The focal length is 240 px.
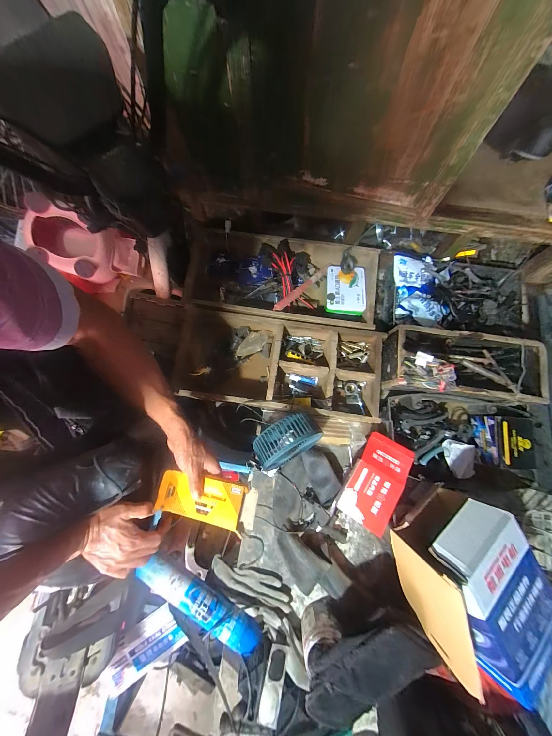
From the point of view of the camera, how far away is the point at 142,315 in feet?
2.790

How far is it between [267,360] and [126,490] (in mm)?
448

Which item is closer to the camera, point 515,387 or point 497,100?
point 497,100

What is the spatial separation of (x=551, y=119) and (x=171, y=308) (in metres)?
1.188

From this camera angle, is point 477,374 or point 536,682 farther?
point 477,374

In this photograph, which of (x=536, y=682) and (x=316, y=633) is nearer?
(x=536, y=682)

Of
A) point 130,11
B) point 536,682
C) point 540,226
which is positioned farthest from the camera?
point 540,226

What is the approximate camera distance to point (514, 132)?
0.661 meters

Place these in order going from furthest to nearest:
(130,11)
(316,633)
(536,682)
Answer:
(316,633) > (536,682) > (130,11)

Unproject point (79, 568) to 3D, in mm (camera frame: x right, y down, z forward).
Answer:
(-342, 348, 420)

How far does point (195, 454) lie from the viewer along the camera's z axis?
453 mm

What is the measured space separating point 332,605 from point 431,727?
0.274 meters

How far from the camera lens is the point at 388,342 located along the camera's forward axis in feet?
2.209

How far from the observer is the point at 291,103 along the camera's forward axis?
1.463 feet

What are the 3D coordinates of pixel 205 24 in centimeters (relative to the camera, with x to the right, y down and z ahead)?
(-10.7, -51.6, 36.3)

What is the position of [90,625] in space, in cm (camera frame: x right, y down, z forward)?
(-40.1, 55.5, 52.2)

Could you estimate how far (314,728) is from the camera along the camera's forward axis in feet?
1.723

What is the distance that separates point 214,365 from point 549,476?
0.917 meters

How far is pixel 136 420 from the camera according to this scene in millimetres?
401

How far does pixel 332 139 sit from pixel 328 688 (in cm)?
107.8

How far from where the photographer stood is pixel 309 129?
0.483 metres

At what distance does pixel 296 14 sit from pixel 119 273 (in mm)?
1214

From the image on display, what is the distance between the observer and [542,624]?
421 mm
